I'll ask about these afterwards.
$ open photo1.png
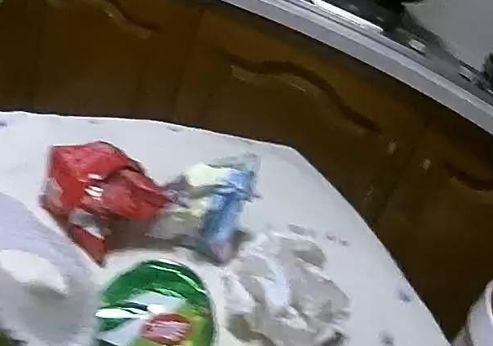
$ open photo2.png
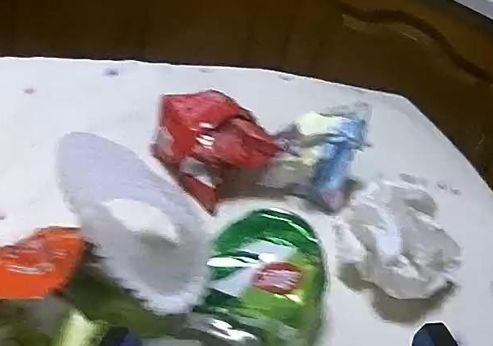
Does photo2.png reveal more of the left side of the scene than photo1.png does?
yes
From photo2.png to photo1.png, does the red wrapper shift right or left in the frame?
left
